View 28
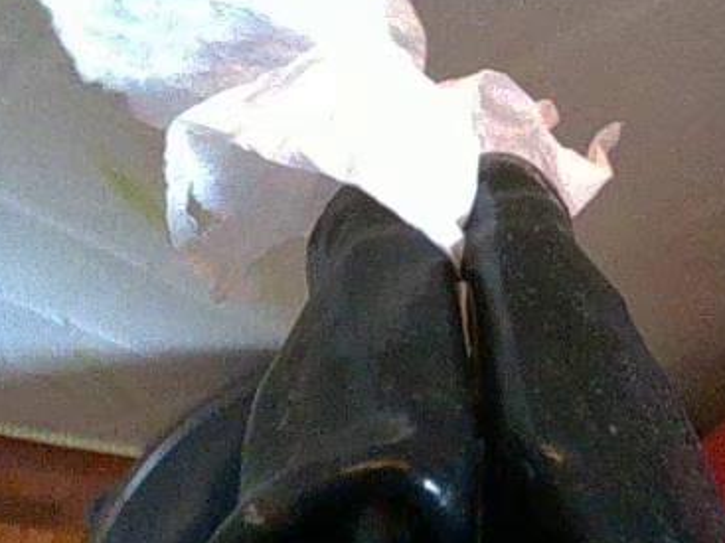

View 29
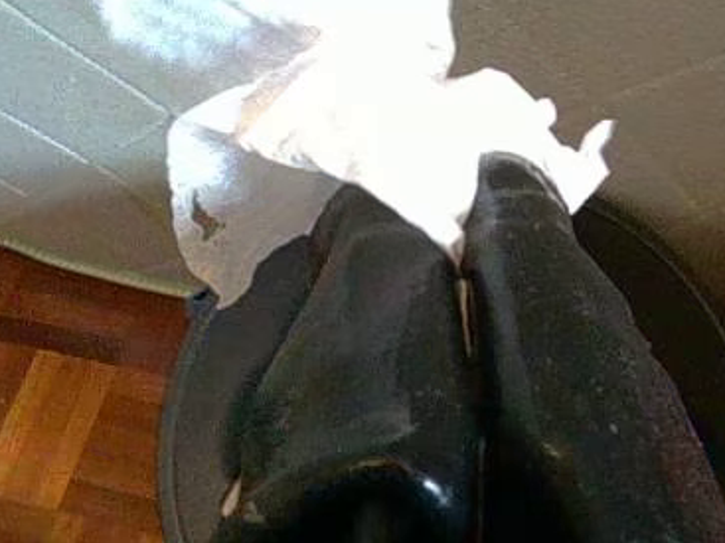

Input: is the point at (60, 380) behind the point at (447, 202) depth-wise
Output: yes
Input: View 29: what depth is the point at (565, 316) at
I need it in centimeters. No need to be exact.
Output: about 6 cm
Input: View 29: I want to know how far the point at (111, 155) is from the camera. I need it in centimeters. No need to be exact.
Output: about 53 cm
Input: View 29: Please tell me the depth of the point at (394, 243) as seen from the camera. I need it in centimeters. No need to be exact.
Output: about 7 cm
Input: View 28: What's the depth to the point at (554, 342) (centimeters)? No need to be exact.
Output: about 6 cm
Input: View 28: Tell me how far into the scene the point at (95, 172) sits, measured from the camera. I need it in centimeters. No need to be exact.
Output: about 33 cm
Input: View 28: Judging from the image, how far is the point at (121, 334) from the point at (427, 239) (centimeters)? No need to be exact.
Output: about 44 cm
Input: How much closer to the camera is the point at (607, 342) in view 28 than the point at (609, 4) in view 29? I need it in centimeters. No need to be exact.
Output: 25 cm
